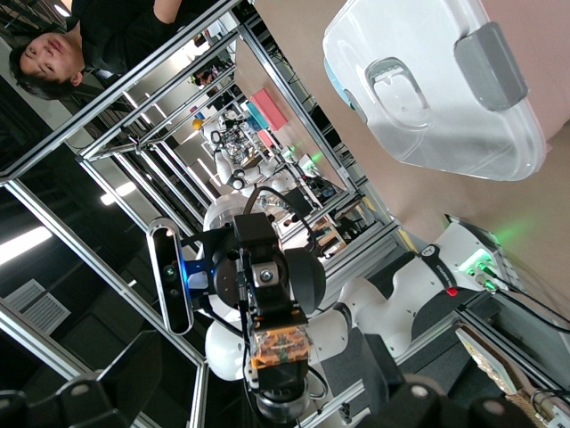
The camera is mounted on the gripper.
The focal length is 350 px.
**Question:** Is the point at (297, 331) less than 20 cm from the camera? Return JSON.
**Answer:** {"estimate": false}

**Question:** The point at (252, 253) and the point at (484, 334): which one is nearer to the camera? Return JSON.
**Answer:** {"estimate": "point at (252, 253)"}

**Question:** Estimate the camera's range to the point at (476, 140). Report lengths in centimeters. Return JSON.
**Answer:** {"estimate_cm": 33.6}

**Question:** Which is nearest the camera out of the point at (534, 84) and the point at (201, 17)? Return JSON.
**Answer:** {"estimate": "point at (534, 84)"}

**Question:** What's the depth to the point at (93, 390)? Report lengths in centimeters. Return JSON.
**Answer:** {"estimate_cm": 10.6}

**Question:** Distance from the point at (476, 140) to the point at (484, 334)? Report lengths in centimeters. Return JSON.
**Answer:** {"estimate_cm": 164.7}

